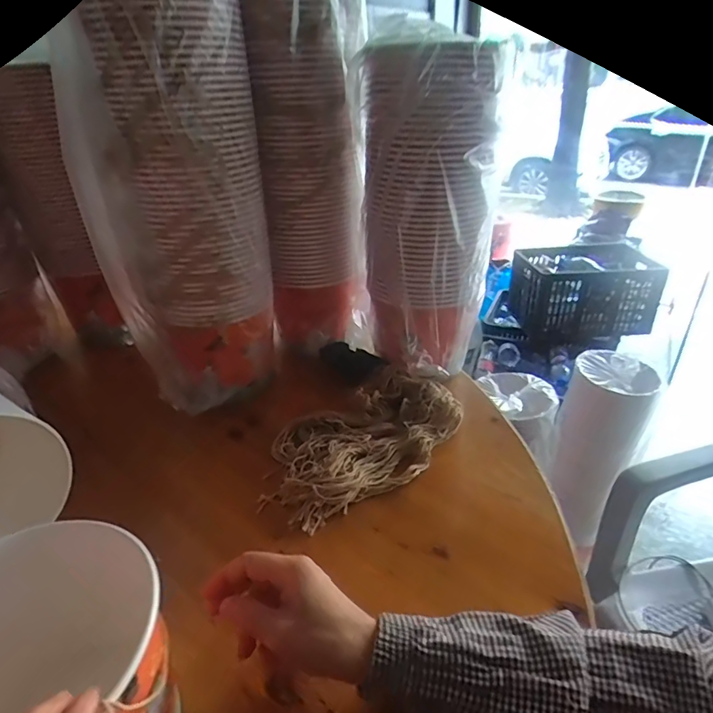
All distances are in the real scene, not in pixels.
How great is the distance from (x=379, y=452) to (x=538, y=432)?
479 mm

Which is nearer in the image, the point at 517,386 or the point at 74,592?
the point at 74,592

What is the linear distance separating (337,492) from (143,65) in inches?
18.11

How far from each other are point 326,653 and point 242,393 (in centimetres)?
43.3

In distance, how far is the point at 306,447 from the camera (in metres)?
0.576

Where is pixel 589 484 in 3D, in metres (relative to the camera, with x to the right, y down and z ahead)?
(0.557, 0.305, 1.147)

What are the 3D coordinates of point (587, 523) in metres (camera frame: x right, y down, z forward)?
(0.564, 0.409, 1.175)

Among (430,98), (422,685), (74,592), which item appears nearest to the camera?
(422,685)

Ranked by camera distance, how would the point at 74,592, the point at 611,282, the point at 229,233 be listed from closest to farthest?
1. the point at 74,592
2. the point at 229,233
3. the point at 611,282

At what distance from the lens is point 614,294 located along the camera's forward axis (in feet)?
5.509

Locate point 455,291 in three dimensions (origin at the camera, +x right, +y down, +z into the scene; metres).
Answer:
(0.130, -0.085, 0.629)

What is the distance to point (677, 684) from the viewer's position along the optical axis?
0.972ft

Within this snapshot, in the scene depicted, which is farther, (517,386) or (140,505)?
(517,386)

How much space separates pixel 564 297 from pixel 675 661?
1567 millimetres

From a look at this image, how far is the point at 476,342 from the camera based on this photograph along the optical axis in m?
1.890

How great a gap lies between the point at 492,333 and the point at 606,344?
413 millimetres

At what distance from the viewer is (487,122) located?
52.2 centimetres

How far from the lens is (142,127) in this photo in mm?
488

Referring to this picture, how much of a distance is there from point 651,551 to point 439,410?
1123mm

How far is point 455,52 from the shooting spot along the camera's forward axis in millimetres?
469

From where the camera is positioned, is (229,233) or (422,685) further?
(229,233)

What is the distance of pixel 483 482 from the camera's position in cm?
53.5

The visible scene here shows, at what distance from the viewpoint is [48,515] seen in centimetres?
49.8
